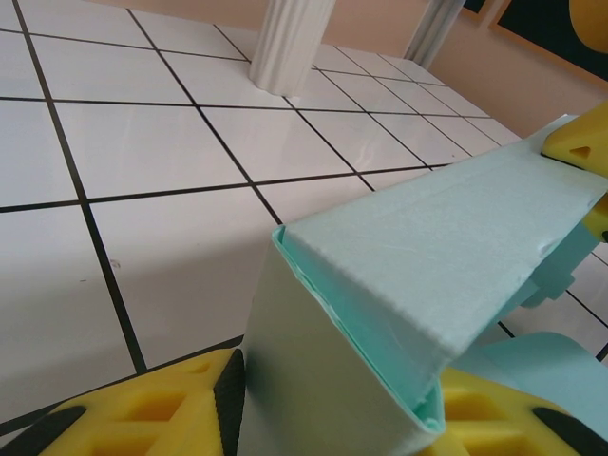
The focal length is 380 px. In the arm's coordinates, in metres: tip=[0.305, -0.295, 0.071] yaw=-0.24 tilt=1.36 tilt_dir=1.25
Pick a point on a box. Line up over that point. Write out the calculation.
Box: pixel (417, 257)
Spot straight below the gripper: (307, 367)
Offset right in the picture ≈ 0.006 m
Offset up in the picture ≈ 0.000 m
Picture right, in the arm's axes = (cos(yaw), sin(yaw)) = (cos(-0.24), sin(-0.24)) = (0.971, -0.238)
Picture up, in the arm's axes = (-sin(yaw), cos(yaw)) = (0.238, 0.971)
Move = offset right × picture right + offset up × picture up = 0.006 × (0.971, -0.238) + 0.000 × (0.238, 0.971) = (0.006, -0.001) m
Goal = tip + move = (0.305, -0.295) + (0.006, -0.001) = (0.311, -0.296) m
Length of the move = √(0.006² + (-0.001)²) = 0.006 m
Lined up already (within 0.02 m)? 0.006 < 0.02, so yes
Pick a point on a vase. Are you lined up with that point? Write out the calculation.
Vase: pixel (290, 43)
Spot straight below the gripper: (307, 367)
Offset right in the picture ≈ -0.013 m
Offset up in the picture ≈ 0.314 m
Picture right, in the arm's axes = (cos(yaw), sin(yaw)) = (cos(-0.24), sin(-0.24)) = (0.971, -0.238)
Picture up, in the arm's axes = (-sin(yaw), cos(yaw)) = (0.238, 0.971)
Move = offset right × picture right + offset up × picture up = -0.013 × (0.971, -0.238) + 0.314 × (0.238, 0.971) = (0.062, 0.308) m
Goal = tip + move = (0.305, -0.295) + (0.062, 0.308) = (0.367, 0.013) m
Length of the move = √(0.062² + 0.308²) = 0.314 m
Lined up (within 0.02 m)? 0.314 ≥ 0.02, so no
